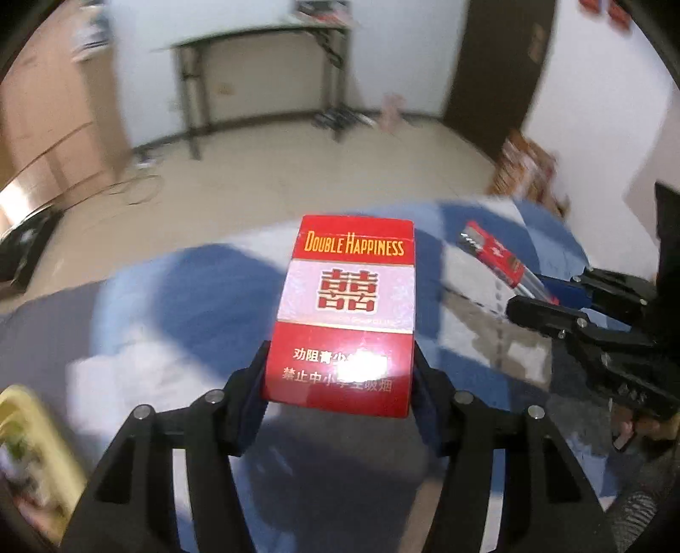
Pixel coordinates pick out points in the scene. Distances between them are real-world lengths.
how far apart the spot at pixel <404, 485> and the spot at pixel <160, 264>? 270 millimeters
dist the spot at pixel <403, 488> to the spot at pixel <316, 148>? 1512 millimeters
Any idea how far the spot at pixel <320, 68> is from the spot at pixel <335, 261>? 1904 millimeters
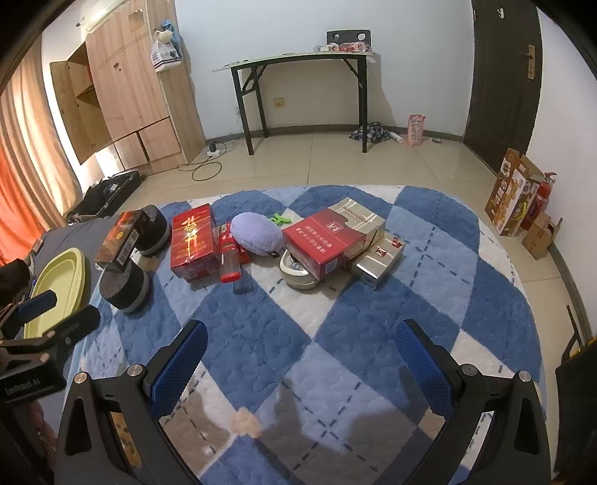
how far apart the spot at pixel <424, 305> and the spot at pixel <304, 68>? 1961 millimeters
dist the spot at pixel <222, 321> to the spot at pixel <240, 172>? 1434 millimeters
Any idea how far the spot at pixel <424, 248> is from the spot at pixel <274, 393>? 219 millimeters
